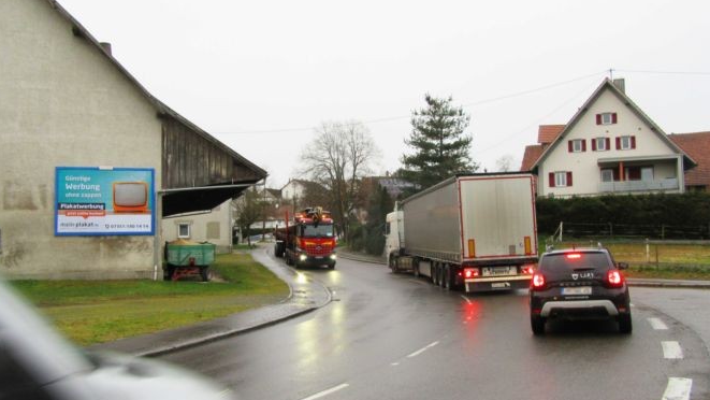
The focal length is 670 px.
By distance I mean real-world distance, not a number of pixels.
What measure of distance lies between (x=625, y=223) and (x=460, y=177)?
27019 mm

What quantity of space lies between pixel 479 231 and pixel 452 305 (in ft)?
12.7

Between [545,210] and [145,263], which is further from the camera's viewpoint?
[545,210]

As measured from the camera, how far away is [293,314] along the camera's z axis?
1722 cm

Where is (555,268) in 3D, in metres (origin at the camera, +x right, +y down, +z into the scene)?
(3.68, 1.25, 12.30)

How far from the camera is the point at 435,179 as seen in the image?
5645 centimetres

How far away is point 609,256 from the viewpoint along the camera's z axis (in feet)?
41.0

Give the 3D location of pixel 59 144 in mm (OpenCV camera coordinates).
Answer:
(-10862, -2034, 24759)

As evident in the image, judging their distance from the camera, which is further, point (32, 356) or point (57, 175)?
point (57, 175)

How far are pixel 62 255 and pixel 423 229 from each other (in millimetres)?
14254

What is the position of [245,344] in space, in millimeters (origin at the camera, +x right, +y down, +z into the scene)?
(-2032, 2680, 12469)

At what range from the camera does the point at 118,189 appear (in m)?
25.2

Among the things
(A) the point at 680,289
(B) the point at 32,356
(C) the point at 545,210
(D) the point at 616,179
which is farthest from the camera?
(D) the point at 616,179

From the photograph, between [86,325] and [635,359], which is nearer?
[635,359]

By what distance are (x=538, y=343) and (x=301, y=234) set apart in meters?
31.5

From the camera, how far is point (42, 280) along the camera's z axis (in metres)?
24.2

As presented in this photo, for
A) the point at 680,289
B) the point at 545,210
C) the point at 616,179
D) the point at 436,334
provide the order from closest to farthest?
the point at 436,334, the point at 680,289, the point at 545,210, the point at 616,179

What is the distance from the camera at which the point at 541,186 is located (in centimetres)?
5736

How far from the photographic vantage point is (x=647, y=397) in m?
7.21

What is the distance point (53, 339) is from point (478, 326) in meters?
12.4

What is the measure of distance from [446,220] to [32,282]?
14.8 meters

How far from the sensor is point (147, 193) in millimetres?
25479

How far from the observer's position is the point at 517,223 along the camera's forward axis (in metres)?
21.8
